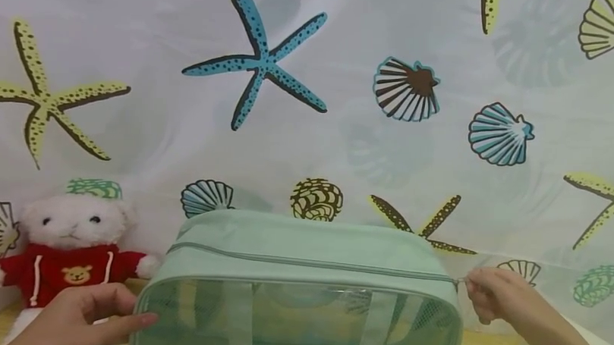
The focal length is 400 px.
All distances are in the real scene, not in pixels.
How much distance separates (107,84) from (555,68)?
594 mm

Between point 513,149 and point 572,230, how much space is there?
193 mm

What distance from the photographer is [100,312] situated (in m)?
0.46

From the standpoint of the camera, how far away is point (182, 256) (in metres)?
0.46

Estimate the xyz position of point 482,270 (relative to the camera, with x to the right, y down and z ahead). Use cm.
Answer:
(22.1, 13.8, 48.0)

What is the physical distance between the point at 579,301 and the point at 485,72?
486 mm

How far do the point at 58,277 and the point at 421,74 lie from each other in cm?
59.3

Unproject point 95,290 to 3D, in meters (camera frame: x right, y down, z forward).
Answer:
(-0.209, 0.132, 0.448)

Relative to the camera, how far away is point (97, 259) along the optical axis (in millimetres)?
657

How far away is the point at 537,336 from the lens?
411mm

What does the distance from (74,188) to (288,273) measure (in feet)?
1.42

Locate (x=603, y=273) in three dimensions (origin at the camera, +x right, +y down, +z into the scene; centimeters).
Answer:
(50.1, 19.0, 61.0)

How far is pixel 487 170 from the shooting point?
562 mm

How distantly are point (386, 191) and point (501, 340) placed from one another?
0.41 m

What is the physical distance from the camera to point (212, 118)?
1.980ft

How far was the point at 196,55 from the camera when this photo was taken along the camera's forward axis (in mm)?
565

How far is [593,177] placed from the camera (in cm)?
54.4

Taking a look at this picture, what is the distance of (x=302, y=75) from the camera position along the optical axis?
21.24 inches
